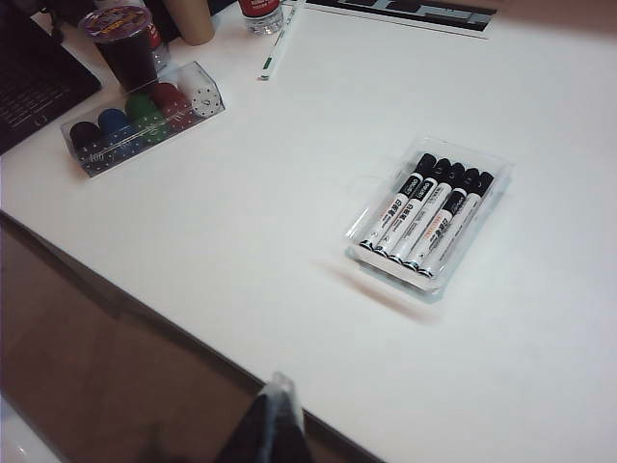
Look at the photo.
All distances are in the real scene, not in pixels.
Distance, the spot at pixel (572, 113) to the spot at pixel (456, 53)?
181 mm.
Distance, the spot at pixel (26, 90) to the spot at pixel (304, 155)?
455 mm.
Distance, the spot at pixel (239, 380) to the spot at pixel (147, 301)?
137 mm.
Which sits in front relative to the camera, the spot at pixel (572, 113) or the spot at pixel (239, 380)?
The spot at pixel (239, 380).
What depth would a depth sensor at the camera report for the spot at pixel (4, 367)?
431 mm.
